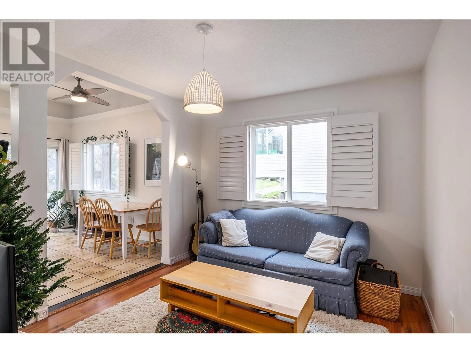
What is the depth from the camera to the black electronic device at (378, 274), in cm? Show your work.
Edge pixels: (359, 271), (396, 279)
Actual size across the view ≈ 38.7 cm
Size in pixels = sqrt((396 - 359)^2 + (279 - 271)^2) = 38 px
Focal length ≈ 260 px
Depth = focal length * actual size / size in pixels = 260 * 38.7 / 38 = 264.8 cm
